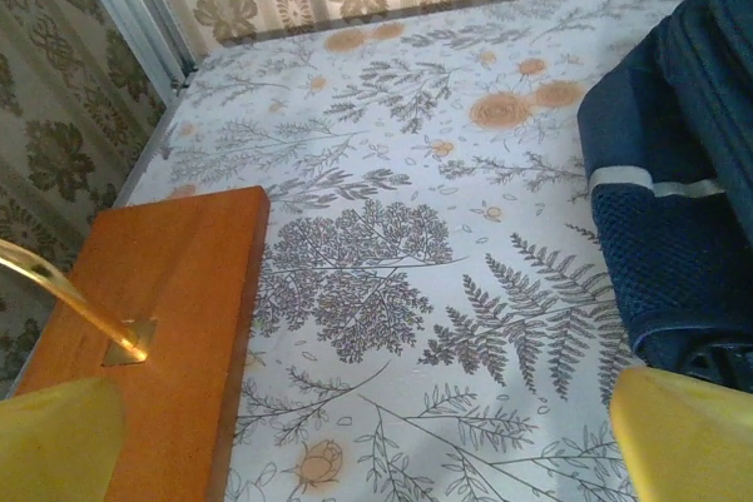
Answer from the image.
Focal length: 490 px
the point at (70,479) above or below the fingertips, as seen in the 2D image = Below.
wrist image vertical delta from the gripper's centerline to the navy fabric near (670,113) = 1.3 cm up.
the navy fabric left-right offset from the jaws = 15.8 cm to the right.
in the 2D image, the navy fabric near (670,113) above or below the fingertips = Above.
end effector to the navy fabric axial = 17.6 cm.
